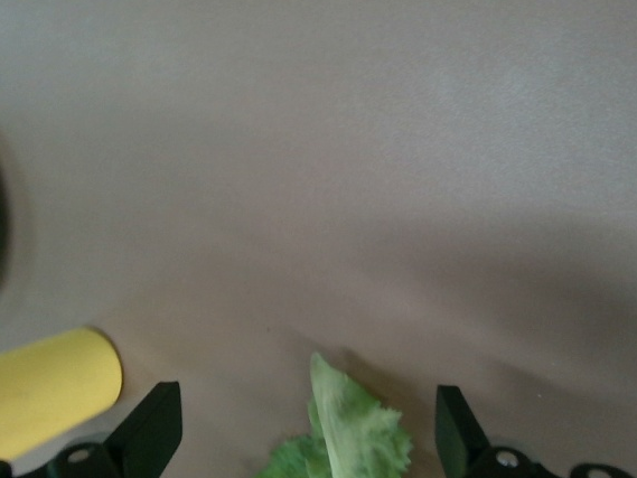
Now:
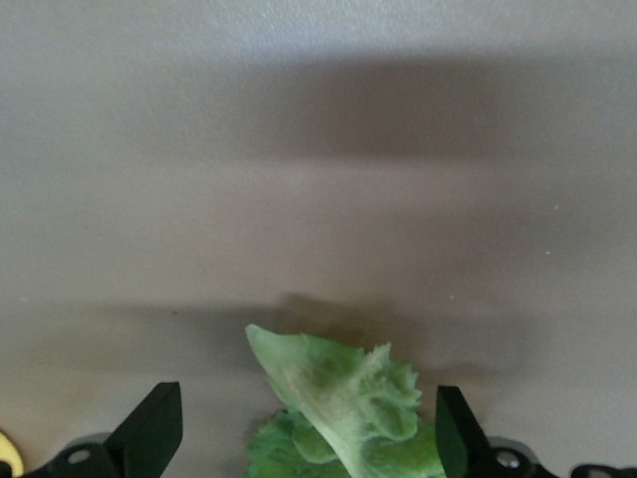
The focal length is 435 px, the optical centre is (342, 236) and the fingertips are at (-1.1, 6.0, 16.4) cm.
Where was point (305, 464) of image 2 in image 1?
out of view
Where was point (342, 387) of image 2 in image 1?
[355, 426]
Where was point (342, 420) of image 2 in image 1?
[346, 451]
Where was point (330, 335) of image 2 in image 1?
[363, 386]
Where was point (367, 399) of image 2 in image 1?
[370, 446]
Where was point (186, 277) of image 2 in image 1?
[287, 307]
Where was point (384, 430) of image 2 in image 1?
out of view
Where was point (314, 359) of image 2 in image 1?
[345, 395]
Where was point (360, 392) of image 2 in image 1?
[367, 438]
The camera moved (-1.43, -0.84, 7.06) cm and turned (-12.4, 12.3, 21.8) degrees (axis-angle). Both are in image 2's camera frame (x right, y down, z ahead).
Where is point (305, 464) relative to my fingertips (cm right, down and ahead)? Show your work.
Same point in image 1: out of view, so can't triangulate
Depth ≈ 19.6 cm
Right of the camera = (x − centre x) × depth ÷ focal length = (305 − 342) × 19.6 ÷ 435 = -1.7 cm
Down from the camera = (y − centre y) × depth ÷ focal length = (464 − 236) × 19.6 ÷ 435 = 10.3 cm
Offset = (right, down, depth) − fingertips = (-1.7, 10.3, 19.6) − (-1.1, 6.0, 16.4) = (-0.6, 4.3, 3.2) cm
Would the fingertips close on that exact spot? no
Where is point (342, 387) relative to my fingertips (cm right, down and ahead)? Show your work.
Same point in image 1: (355, 426)
Lens distortion: small
Without the rotation = (355, 426) rotated by (12.4, -12.3, -21.8) degrees = (314, 324)
Parallax in y = 324 − 387 = -63 px
Pixels from centre = 324 − 236 = 88 px
Depth = (focal length × move down − pixels from centre × move ahead) ÷ parallax = (435 × (-0.84) − 88 × 7.06) ÷ (-63) = (-365.4 − 621.28) ÷ (-63) = -986.68 ÷ (-63) = 15.7 cm
Right of the camera = (x − centre x) × depth ÷ focal length = (342 − 342) × 15.7 ÷ 435 = 0.0 cm
Down from the camera = (y − centre y) × depth ÷ focal length = (387 − 236) × 15.7 ÷ 435 = 5.4 cm
Offset = (right, down, depth) − fingertips = (0.0, 5.4, 15.7) − (-1.1, 6.0, 16.4) = (1.1, -0.6, -0.7) cm
Would the fingertips close on that exact spot? yes
